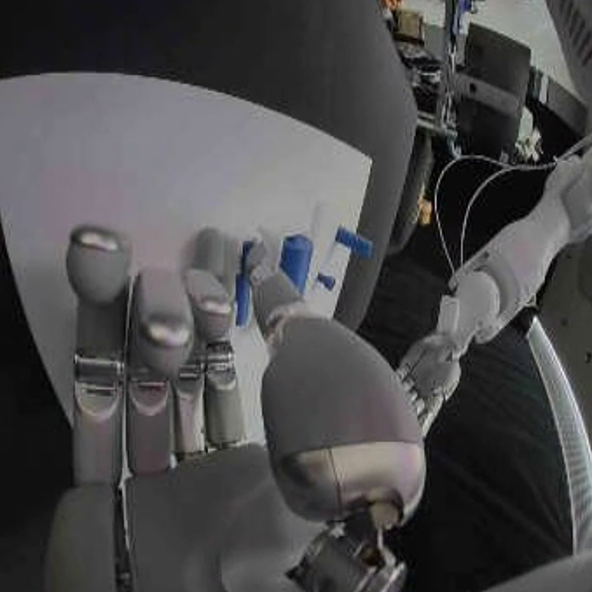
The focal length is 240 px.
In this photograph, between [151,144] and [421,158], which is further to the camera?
[421,158]

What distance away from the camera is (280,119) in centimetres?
14.3

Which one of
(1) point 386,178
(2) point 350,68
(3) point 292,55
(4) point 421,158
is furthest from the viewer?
(4) point 421,158

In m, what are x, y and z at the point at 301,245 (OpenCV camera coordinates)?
(0.004, -0.028, 0.164)

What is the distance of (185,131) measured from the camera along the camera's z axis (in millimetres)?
93

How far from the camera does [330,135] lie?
0.215 m

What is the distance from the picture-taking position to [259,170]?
0.143 metres

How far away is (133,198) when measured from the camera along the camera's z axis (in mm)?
82

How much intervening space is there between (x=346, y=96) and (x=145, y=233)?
22.7cm

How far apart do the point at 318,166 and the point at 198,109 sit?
0.419 ft

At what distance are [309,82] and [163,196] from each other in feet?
0.463

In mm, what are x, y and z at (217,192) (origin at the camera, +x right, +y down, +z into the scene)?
(-42, -47, 121)

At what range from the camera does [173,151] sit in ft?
0.299

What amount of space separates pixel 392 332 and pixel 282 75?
1698 millimetres

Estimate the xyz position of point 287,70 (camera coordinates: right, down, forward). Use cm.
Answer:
(0.1, -12.5, 13.8)

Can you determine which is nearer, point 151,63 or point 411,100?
point 151,63

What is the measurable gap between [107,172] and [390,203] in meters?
0.605

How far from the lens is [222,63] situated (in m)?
0.097

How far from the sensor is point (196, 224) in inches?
4.59

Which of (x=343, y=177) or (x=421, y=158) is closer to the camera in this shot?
(x=343, y=177)

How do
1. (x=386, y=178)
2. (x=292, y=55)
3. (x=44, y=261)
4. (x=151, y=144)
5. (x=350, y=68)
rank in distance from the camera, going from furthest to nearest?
(x=386, y=178)
(x=350, y=68)
(x=292, y=55)
(x=151, y=144)
(x=44, y=261)

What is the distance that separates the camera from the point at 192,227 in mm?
115

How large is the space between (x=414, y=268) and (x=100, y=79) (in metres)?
3.075
